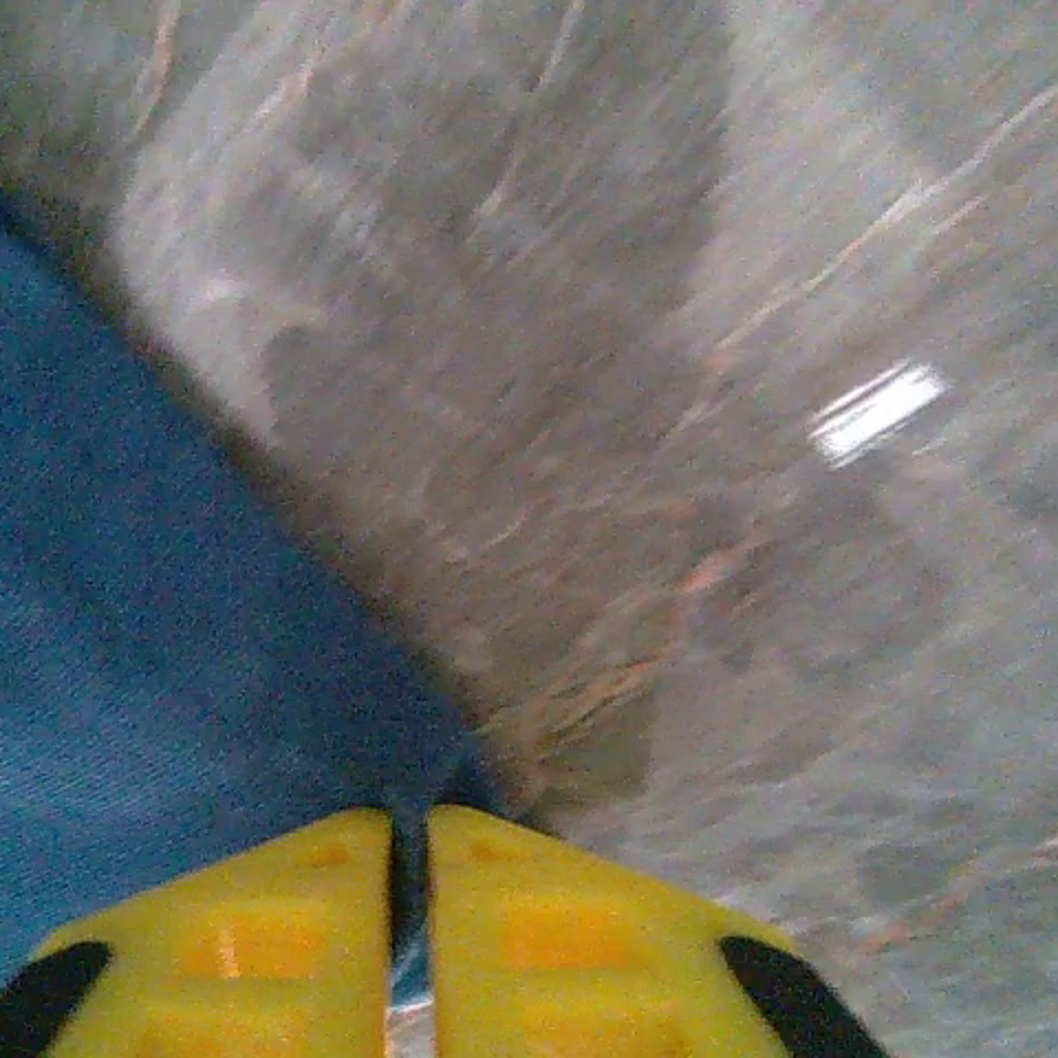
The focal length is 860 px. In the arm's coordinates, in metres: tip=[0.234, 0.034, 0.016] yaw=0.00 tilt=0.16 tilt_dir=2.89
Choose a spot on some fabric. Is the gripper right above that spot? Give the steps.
Fabric: at (20, 671)
Spot straight below the gripper: (416, 832)
Offset right in the image ~ -0.042 m
Offset up in the image ~ 0.019 m
Image right, in the arm's axes = (cos(yaw), sin(yaw)) = (cos(0.00), sin(0.00)) = (1.000, 0.000)
Image up, in the arm's axes = (-sin(yaw), cos(yaw)) = (0.000, 1.000)
Move = offset right * image right + offset up * image up = -0.042 * (1.000, 0.000) + 0.019 * (0.000, 1.000) = (-0.042, 0.019) m
Target = tip + move = (0.234, 0.034) + (-0.042, 0.019) = (0.192, 0.053) m
Distance to move = sqrt((-0.042)**2 + 0.019**2) = 0.046 m
Lined up (within 0.02 m)? 0.046 >= 0.02, so no
